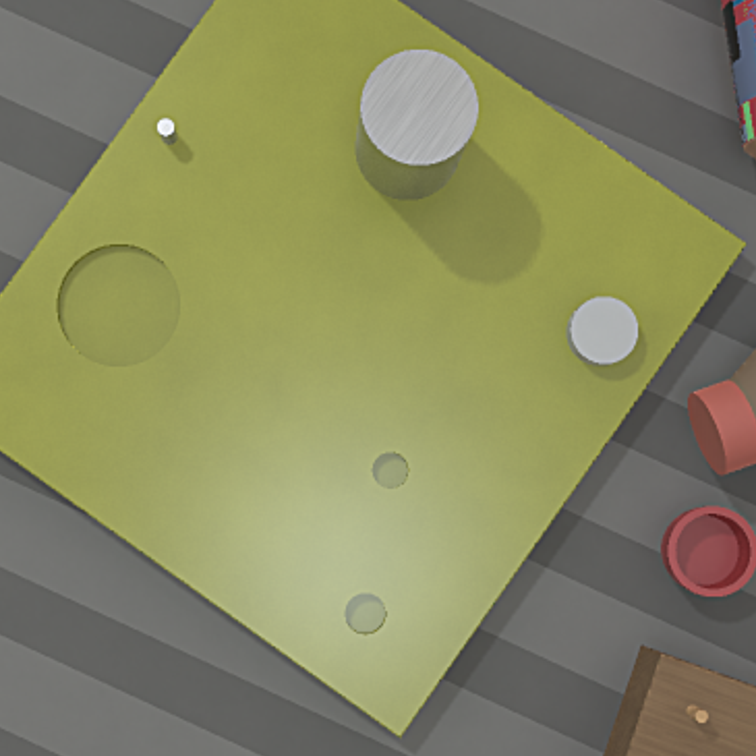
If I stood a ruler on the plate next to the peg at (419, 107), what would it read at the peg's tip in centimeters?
5.4 centimeters
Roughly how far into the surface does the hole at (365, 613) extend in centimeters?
0.5 centimeters
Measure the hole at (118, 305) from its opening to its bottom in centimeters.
0.4 centimeters
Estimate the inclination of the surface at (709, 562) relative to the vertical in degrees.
90°
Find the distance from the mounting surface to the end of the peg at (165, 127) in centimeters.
1.3 centimeters
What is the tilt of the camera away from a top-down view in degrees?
5°
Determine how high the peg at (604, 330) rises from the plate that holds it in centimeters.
0.9 centimeters
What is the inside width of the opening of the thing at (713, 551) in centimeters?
2.6 centimeters
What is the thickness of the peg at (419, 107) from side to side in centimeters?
3.7 centimeters
